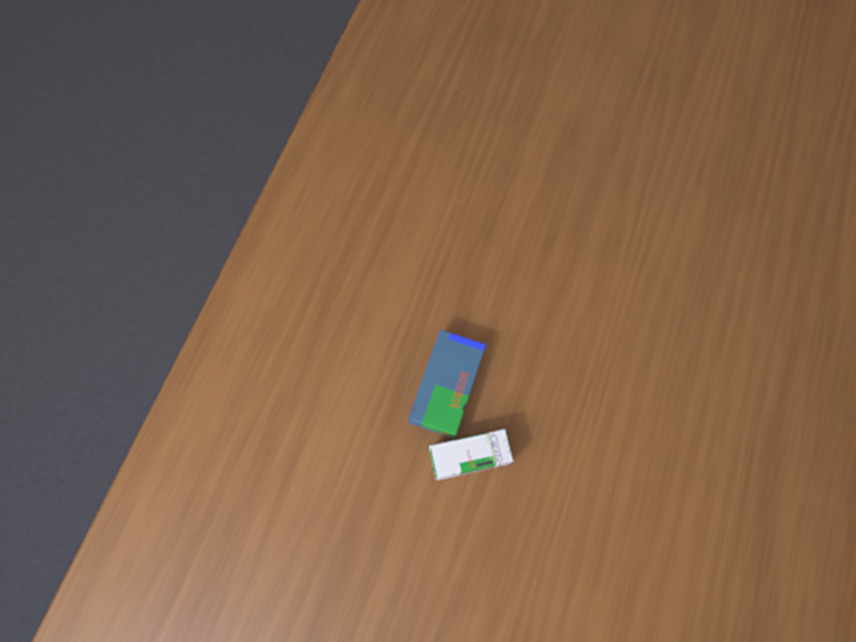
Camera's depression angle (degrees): 71
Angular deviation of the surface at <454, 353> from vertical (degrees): 90
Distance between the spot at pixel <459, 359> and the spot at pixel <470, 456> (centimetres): 7.9
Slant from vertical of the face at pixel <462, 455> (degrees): 90
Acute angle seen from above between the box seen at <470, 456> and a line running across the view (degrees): 12
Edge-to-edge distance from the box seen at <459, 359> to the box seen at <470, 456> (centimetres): 0.4
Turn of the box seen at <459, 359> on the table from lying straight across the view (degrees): 71
